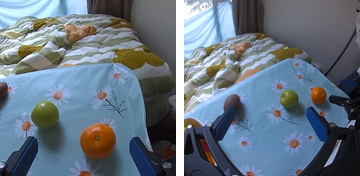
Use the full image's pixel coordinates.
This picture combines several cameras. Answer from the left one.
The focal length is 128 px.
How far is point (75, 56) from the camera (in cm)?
65.9
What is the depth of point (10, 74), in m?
0.50
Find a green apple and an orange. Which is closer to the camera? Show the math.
Green apple: pixel (44, 115), depth ≈ 21.4 cm
Orange: pixel (98, 141), depth ≈ 18.5 cm
Depths: 18.5 < 21.4
Answer: orange
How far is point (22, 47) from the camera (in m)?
0.66
